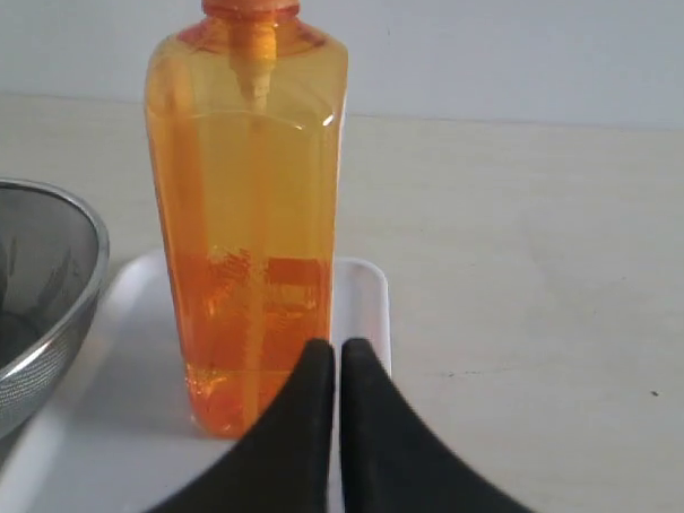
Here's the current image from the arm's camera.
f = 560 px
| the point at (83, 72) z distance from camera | 700 millimetres |
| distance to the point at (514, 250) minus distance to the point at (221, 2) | 288 millimetres |
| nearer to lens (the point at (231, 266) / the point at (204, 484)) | the point at (204, 484) |
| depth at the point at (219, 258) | 241 millimetres |
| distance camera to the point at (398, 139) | 667 millimetres |
